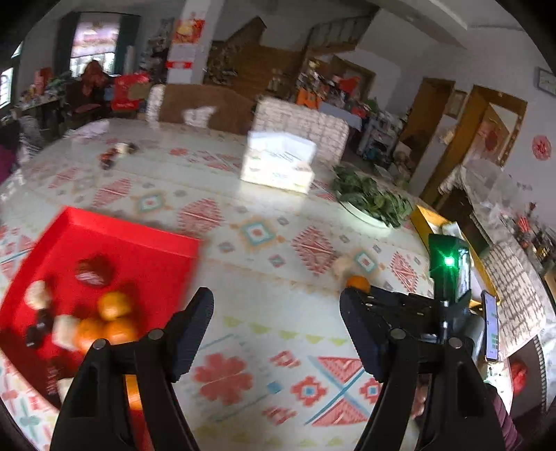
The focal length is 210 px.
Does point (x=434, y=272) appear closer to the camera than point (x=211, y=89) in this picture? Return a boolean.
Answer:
True
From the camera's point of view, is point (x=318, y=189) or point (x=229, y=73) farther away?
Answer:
point (x=229, y=73)
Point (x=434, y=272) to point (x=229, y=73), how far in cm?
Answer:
389
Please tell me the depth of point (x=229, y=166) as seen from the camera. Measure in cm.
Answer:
45
